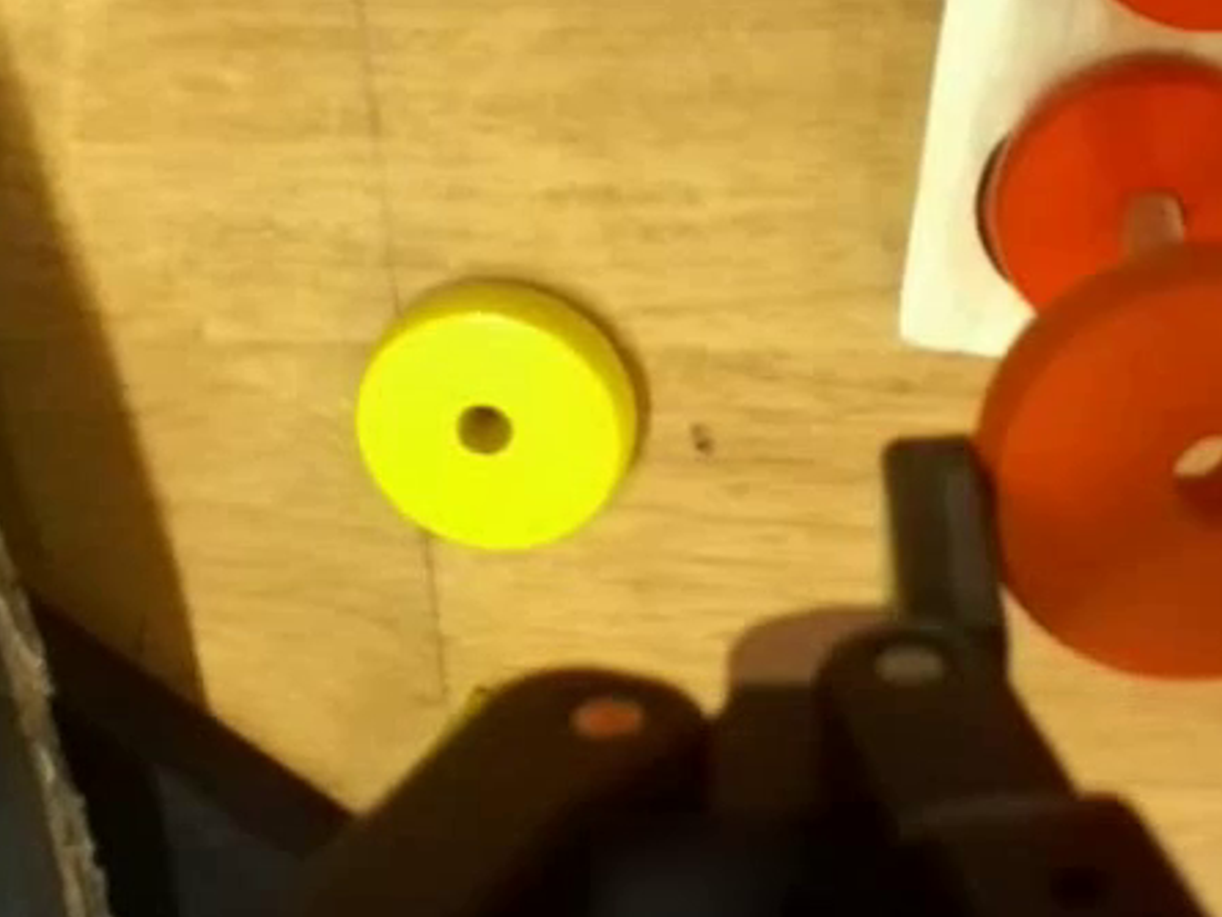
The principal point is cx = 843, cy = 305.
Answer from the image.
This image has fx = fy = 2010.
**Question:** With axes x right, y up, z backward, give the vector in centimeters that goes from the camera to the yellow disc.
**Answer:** (-4.7, -1.5, -27.7)

